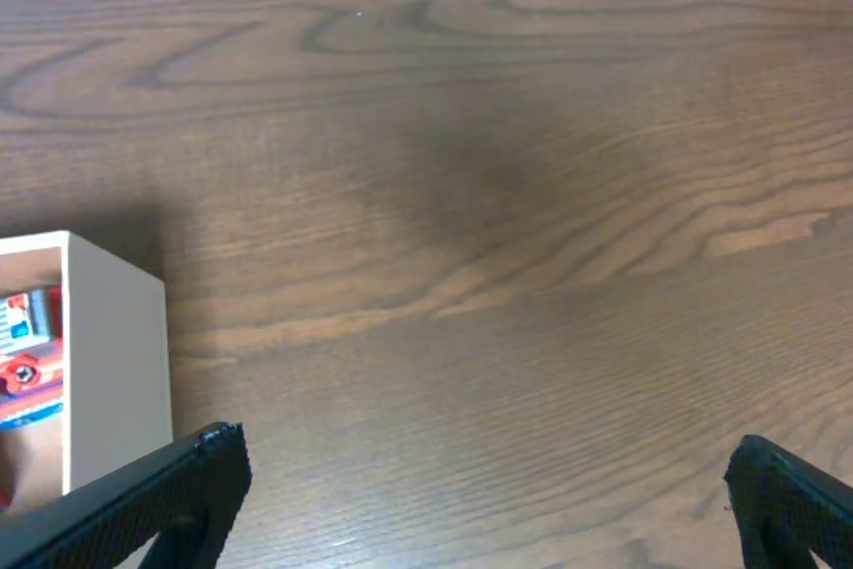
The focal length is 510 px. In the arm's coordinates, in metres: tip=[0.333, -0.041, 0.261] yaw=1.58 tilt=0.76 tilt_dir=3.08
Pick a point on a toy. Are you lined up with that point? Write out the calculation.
Toy: pixel (22, 337)
Spot straight below the gripper: (457, 460)
Gap right in the image ≈ -0.233 m
Gap up in the image ≈ 0.060 m
Image right, in the arm's axes = (cos(yaw), sin(yaw)) = (cos(1.58), sin(1.58)) = (-0.009, 1.000)
Image up, in the arm's axes = (-sin(yaw), cos(yaw)) = (-1.000, -0.009)
Move = gap right × image right + gap up × image up = -0.233 × (-0.009, 1.000) + 0.060 × (-1.000, -0.009) = (-0.058, -0.234) m
Goal = tip + move = (0.333, -0.041) + (-0.058, -0.234) = (0.275, -0.275) m
Distance to move = √((-0.058)² + (-0.234)²) = 0.241 m
Lined up (within 0.02 m)? 0.241 ≥ 0.02, so no
